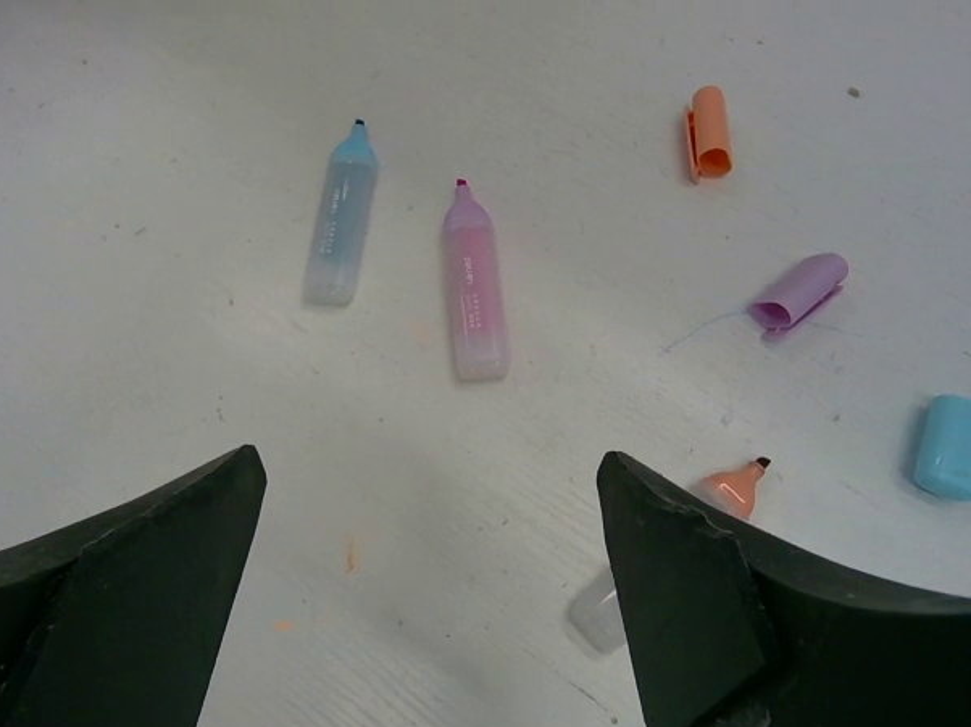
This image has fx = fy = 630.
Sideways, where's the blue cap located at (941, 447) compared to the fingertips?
Right 20.1 centimetres.
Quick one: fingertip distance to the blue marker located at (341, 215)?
19.3 centimetres.
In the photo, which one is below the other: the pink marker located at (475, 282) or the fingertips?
The fingertips.
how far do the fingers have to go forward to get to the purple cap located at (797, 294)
12.4 centimetres.
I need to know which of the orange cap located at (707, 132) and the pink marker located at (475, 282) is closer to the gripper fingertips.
The pink marker.
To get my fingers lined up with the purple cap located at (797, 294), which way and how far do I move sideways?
Right 15.3 centimetres.
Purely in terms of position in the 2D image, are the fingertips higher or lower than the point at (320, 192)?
Lower.
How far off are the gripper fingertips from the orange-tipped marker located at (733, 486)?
16.5 centimetres.
